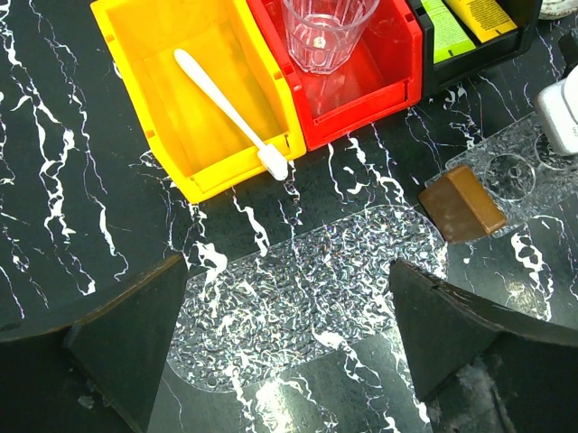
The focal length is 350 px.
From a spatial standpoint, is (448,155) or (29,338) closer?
(29,338)

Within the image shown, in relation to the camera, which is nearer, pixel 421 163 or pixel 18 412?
pixel 18 412

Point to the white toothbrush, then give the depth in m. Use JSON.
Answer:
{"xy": [226, 108], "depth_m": 0.328}

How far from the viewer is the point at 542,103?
0.197 meters

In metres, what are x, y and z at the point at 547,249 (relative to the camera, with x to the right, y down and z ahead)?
(0.263, 0.030, 0.355)

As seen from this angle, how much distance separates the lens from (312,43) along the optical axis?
31.1 cm

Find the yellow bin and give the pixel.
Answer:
[153, 81]

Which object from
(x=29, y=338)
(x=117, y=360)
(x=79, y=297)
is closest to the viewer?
(x=29, y=338)

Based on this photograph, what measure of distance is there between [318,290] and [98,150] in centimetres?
26.5

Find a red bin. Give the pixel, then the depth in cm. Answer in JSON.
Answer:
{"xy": [397, 81], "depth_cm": 32.3}

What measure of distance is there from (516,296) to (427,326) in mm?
308

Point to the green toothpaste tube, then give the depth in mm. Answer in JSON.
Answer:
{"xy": [442, 27], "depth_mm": 327}

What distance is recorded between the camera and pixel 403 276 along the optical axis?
0.132 meters

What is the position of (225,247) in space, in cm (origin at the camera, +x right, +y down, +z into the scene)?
(-6.5, 2.8, 35.1)

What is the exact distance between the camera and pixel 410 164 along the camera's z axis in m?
0.361

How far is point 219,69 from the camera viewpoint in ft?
1.198

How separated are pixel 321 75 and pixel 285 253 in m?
0.189

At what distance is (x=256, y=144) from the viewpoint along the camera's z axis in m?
0.309

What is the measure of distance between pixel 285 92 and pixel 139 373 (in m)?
0.240

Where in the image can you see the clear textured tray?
(307,290)

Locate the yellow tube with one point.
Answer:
(487, 13)

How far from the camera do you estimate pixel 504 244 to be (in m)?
0.355

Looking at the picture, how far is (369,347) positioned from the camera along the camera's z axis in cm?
34.5
